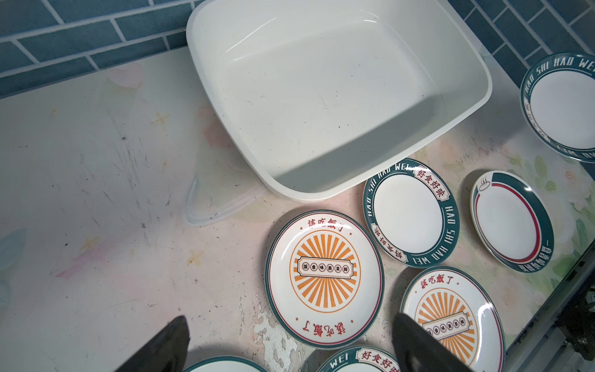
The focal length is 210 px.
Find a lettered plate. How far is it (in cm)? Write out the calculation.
Position in the image: (323, 272)
Endpoints: (265, 279), (383, 279)
Span in pixels = 383 - 265 = 118 px
True span ≈ 17.8 cm
Distance = focal length × true span / span in pixels = 210 × 17.8 / 118 = 31.7 cm
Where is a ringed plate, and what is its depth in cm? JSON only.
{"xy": [509, 214], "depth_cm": 40.8}
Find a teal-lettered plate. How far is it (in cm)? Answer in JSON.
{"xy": [410, 204], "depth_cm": 37.4}
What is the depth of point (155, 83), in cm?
35.1
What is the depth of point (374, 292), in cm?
31.3
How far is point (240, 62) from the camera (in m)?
0.368
